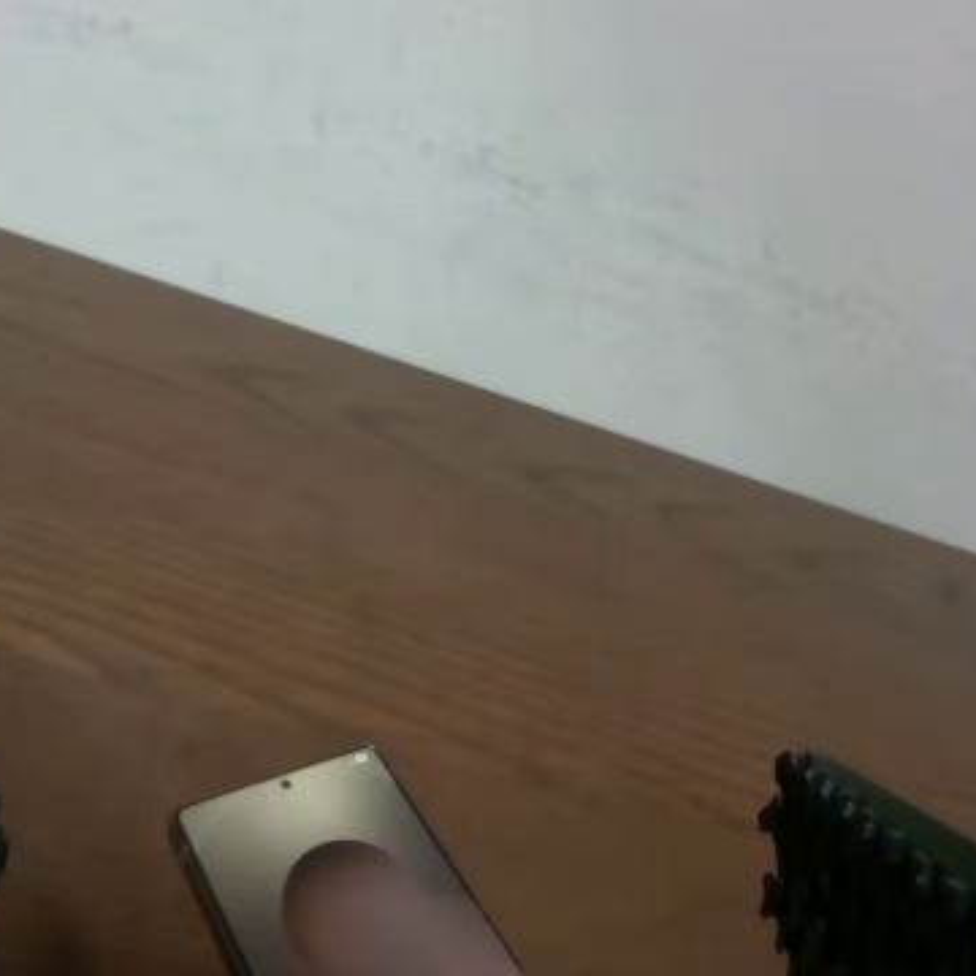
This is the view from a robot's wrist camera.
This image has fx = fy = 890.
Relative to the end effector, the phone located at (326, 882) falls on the left.
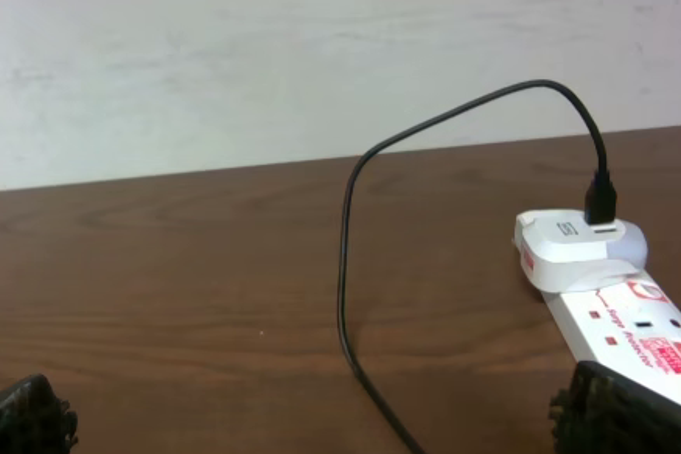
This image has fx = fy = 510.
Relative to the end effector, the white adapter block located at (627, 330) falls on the right.
